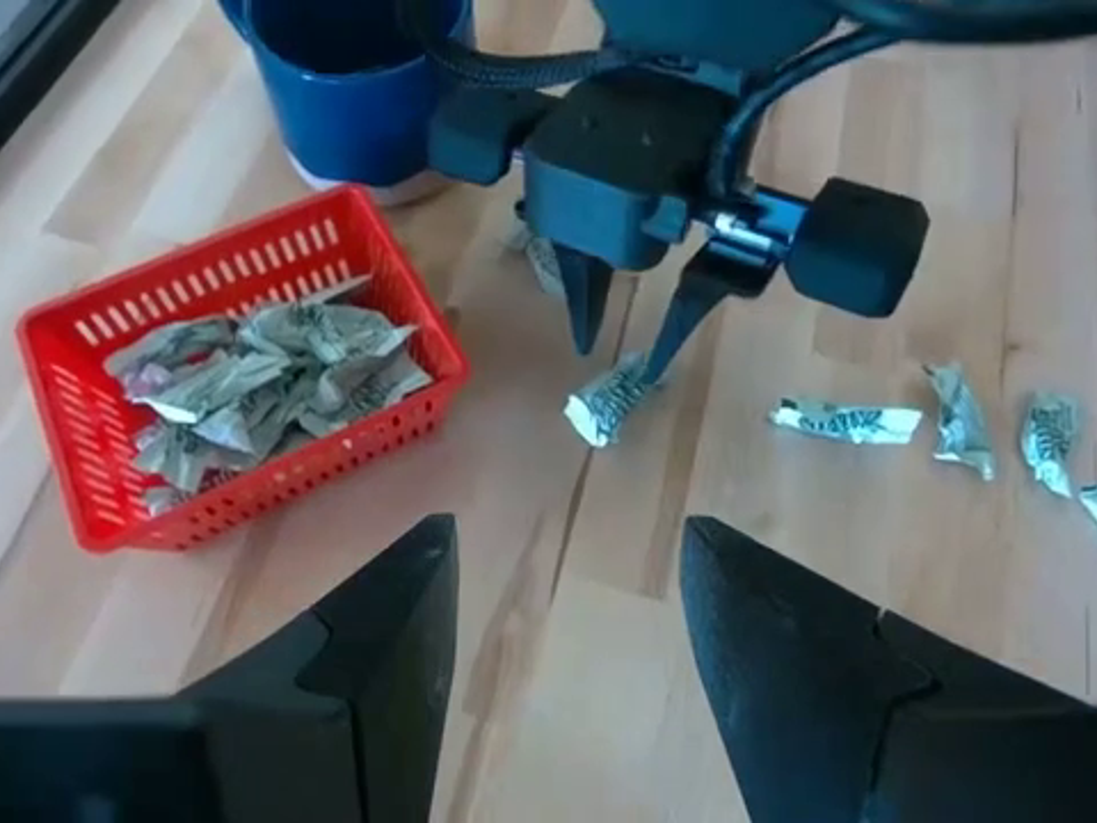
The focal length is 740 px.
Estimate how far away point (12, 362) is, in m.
0.350
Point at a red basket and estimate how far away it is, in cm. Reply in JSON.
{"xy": [318, 243], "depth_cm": 33.6}
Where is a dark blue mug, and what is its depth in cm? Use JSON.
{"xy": [353, 81], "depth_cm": 31.5}
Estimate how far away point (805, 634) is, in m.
0.070
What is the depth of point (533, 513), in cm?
31.7
